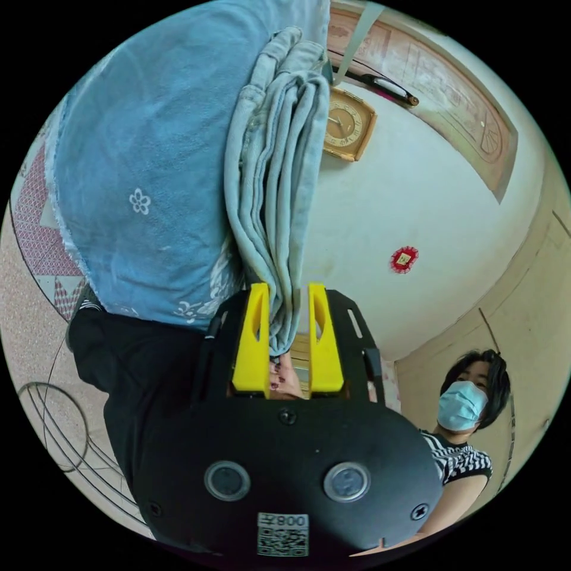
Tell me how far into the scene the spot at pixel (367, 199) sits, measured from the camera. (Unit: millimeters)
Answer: 1142
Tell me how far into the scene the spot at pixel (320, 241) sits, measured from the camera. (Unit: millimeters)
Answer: 1440
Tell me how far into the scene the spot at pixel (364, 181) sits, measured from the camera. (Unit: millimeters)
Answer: 1047
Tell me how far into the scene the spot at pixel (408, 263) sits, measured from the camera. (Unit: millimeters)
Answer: 1485
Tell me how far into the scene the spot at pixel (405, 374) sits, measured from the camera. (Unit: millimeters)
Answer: 2609
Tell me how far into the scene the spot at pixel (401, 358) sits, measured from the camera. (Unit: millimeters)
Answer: 2859
